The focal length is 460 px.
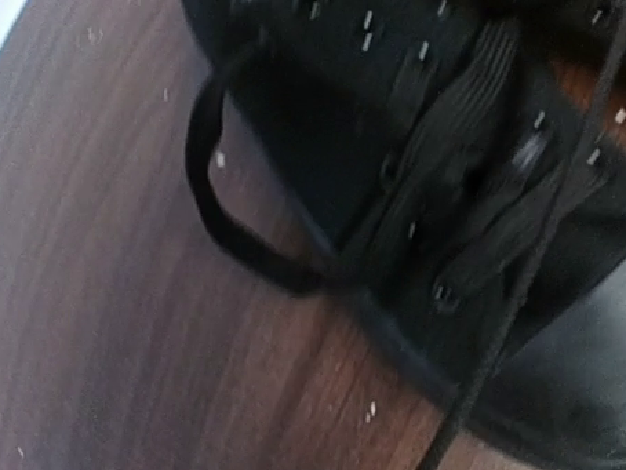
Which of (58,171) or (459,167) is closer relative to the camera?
(459,167)

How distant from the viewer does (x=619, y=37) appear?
98 millimetres

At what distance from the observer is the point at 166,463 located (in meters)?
0.171

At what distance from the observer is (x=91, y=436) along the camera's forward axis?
19.1cm

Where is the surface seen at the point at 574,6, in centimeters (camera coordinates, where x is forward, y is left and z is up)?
(10.3, -6.9, 6.5)

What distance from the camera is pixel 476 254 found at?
0.318ft

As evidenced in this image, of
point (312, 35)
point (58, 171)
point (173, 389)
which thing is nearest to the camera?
point (312, 35)

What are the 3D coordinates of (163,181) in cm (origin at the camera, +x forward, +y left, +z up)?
(19.8, 6.6, 2.4)

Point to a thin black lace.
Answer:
(509, 320)

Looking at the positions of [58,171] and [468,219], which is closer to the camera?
[468,219]

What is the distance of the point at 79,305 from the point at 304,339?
0.122 m

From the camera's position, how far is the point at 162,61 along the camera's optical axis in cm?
21.7

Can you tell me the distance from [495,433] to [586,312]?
0.037 metres

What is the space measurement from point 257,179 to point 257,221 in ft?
0.054

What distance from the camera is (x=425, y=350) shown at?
0.108m

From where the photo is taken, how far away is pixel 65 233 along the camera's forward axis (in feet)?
0.724

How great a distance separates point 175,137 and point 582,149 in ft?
0.543

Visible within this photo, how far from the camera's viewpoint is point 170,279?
0.610ft
